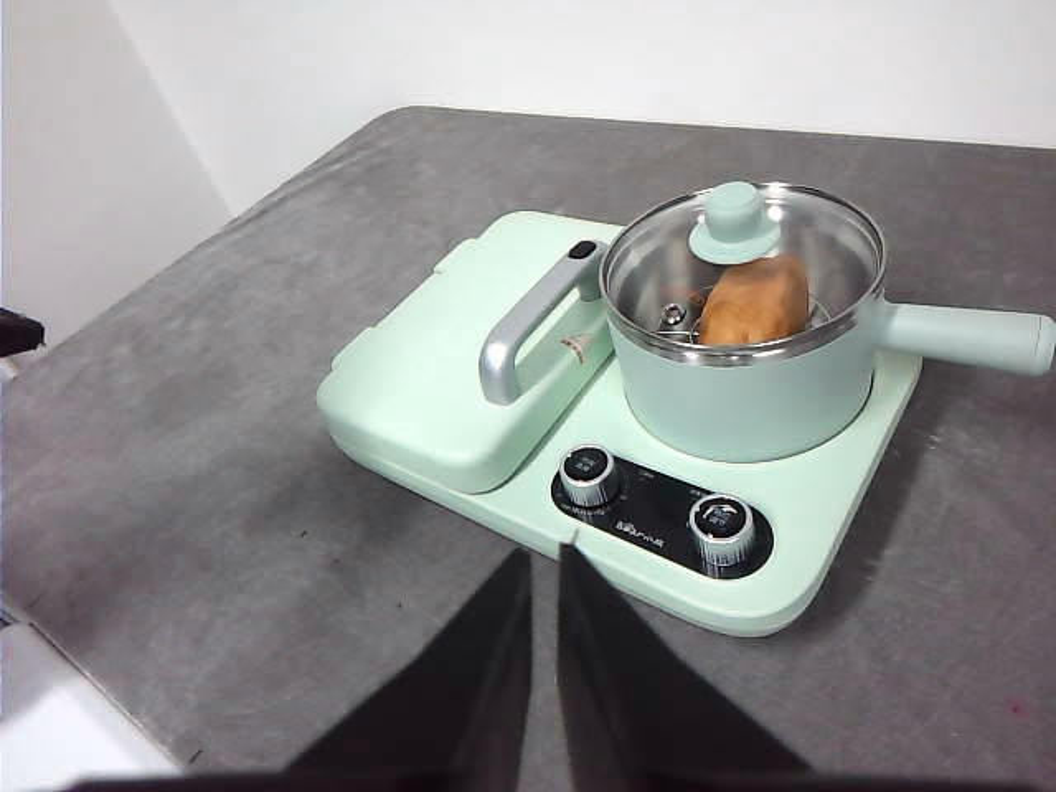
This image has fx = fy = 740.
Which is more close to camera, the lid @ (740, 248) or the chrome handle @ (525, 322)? The lid
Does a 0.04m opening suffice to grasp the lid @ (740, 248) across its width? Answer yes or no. No
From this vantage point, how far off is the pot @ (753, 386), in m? Around 0.389m
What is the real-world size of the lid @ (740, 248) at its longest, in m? Around 0.153m
